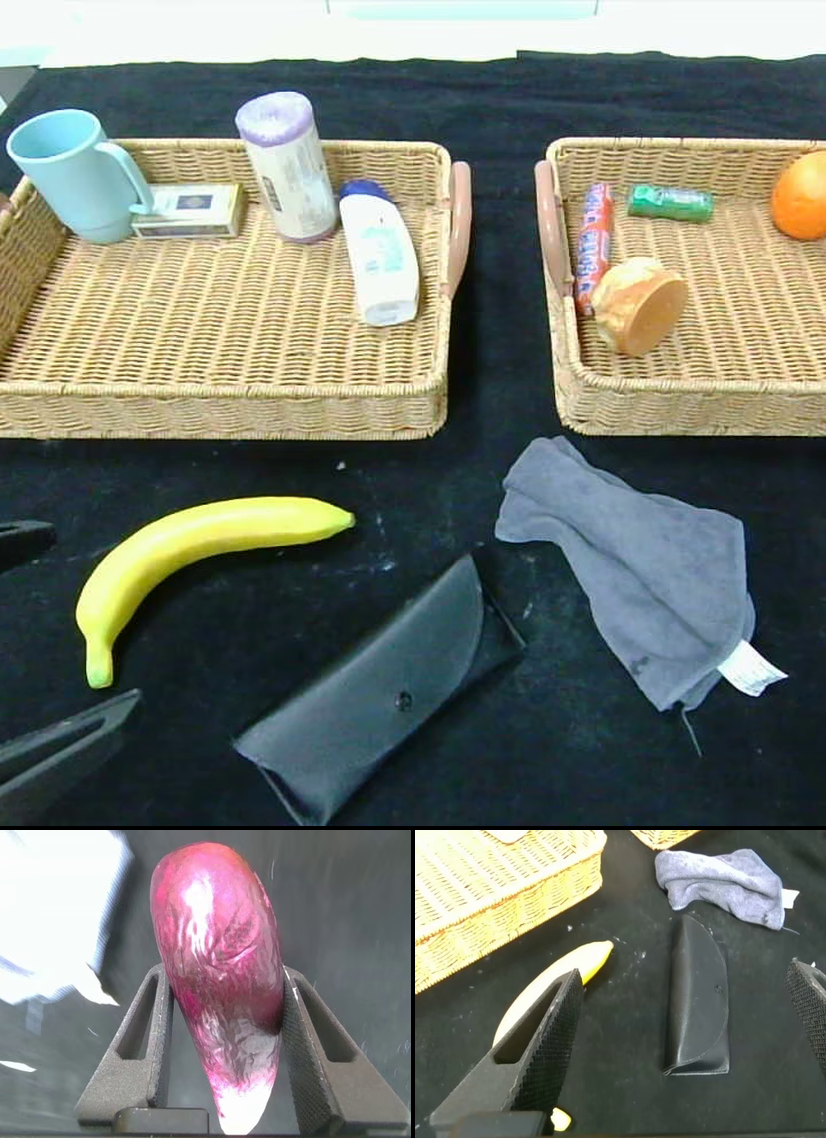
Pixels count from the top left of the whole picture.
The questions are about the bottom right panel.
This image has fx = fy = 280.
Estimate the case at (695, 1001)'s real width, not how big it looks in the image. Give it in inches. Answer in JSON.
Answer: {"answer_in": 2.4}
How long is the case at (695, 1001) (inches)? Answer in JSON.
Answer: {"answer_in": 6.3}
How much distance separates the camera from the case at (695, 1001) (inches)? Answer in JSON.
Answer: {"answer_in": 11.0}
